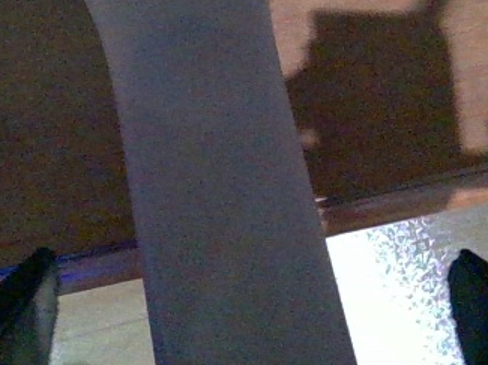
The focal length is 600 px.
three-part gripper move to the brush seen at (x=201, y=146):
Left 8 mm / up 22 mm / forward 5 mm.
